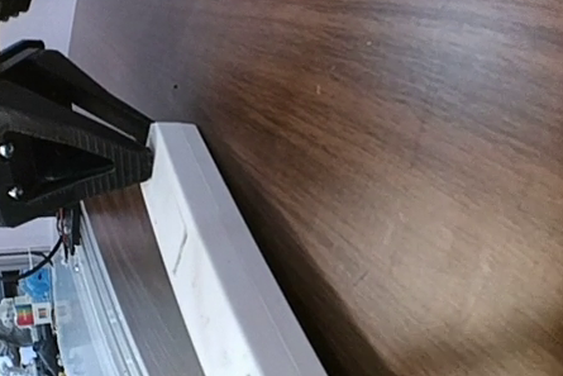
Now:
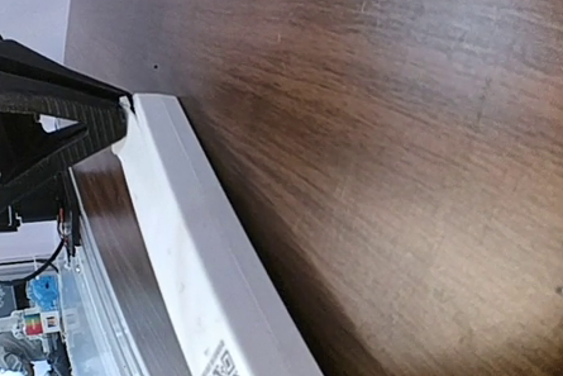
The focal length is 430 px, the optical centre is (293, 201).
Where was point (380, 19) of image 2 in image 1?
[421, 94]
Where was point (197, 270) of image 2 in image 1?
[227, 310]
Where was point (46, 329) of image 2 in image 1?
[37, 320]
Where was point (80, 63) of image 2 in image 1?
[86, 61]
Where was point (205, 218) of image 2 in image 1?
[232, 257]
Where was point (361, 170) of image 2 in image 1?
[391, 233]
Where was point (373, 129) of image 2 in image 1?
[407, 198]
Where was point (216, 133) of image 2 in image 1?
[241, 168]
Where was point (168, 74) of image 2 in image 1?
[188, 96]
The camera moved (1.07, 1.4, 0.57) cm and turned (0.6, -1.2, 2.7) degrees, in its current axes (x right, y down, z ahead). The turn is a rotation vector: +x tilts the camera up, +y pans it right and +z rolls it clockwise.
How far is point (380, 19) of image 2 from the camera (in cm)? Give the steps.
In image 1: (421, 94)
Lens distortion: too large to triangulate
Depth by eye ≈ 8.3 cm
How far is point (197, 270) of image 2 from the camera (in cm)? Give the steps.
In image 1: (227, 310)
Lens distortion: small
Without the rotation = (227, 310) rotated by (-0.6, 1.2, -2.7) degrees = (241, 317)
Parallax in y = 317 - 270 = 47 px
Pixels from centre = 317 - 201 = 116 px
Depth = (focal length · move down - pixels from centre · move ahead) / parallax = (430 · 1.4 - 116 · 0.57) / 47 = (602 - 66.12) / 47 = 535.88 / 47 = 11.4 cm
